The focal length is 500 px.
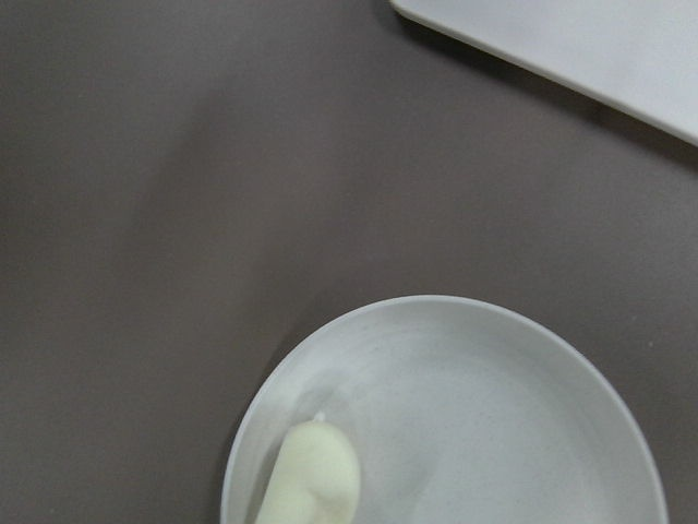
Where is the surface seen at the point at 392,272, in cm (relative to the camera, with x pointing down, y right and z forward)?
(0.7, 2.3, 28.2)

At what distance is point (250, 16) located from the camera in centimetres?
34.4

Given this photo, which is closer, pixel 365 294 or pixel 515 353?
pixel 515 353

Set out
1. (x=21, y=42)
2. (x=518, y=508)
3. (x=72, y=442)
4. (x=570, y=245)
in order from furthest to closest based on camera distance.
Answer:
1. (x=21, y=42)
2. (x=72, y=442)
3. (x=570, y=245)
4. (x=518, y=508)

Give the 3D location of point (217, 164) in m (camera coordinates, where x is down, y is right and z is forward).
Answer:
(-0.061, -0.084, 0.320)

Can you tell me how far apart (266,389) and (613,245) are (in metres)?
0.19

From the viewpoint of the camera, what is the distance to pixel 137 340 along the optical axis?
11.85 inches

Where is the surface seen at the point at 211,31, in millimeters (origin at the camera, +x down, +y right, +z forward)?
(-158, -96, 347)

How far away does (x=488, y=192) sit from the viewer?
0.28m

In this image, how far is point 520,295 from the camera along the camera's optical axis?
0.27 metres

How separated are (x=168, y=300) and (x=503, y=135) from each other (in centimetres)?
21.9

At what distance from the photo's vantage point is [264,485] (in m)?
0.25

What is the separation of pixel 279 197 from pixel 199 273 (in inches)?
2.64

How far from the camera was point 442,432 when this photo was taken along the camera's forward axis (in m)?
0.25

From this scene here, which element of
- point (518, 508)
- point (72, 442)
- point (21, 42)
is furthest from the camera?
point (21, 42)

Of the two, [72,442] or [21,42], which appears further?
[21,42]

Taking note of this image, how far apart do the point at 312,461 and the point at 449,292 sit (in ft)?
0.37

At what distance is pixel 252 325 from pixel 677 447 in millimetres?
223

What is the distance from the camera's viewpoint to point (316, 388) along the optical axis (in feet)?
0.85

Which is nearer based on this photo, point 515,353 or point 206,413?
point 515,353

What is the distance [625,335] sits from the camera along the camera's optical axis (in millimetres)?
252

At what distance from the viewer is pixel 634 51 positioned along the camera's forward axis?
0.28m

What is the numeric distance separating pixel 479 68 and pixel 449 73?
1.8 cm
